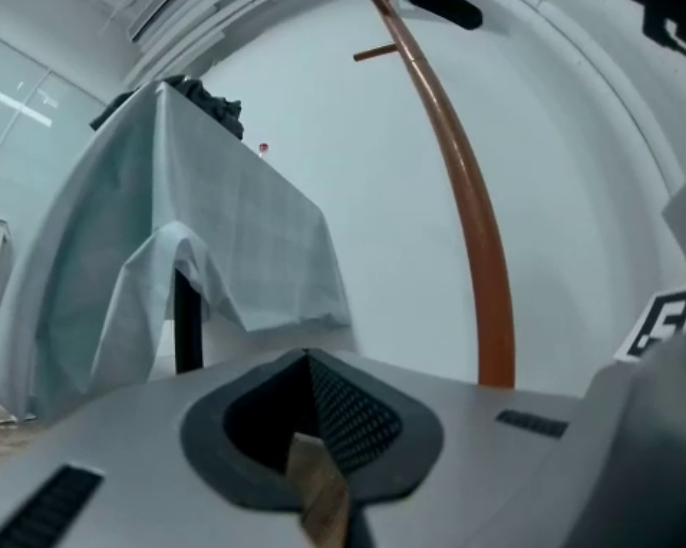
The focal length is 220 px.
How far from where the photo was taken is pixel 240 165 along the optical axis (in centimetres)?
32.8

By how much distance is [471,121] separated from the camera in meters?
0.602

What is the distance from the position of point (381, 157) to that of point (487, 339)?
0.694 metres

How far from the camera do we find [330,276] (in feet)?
2.159

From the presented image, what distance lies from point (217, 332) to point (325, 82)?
1.255m

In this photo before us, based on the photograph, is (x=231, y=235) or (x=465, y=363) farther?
(x=465, y=363)

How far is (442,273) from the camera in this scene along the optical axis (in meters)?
0.612

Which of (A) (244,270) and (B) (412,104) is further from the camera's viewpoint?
(B) (412,104)

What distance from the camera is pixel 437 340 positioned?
599 millimetres

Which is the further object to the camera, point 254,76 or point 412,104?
point 254,76

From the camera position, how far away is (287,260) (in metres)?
0.485

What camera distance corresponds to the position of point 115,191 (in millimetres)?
145

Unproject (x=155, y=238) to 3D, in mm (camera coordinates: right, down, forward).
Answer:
(-157, -27, 139)

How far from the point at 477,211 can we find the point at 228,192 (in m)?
0.342

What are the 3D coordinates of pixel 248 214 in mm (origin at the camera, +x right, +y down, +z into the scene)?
(-169, -107, 356)

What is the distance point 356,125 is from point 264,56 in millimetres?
1089

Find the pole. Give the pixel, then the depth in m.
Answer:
(474, 240), 0.184 m

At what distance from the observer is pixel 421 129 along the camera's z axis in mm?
655
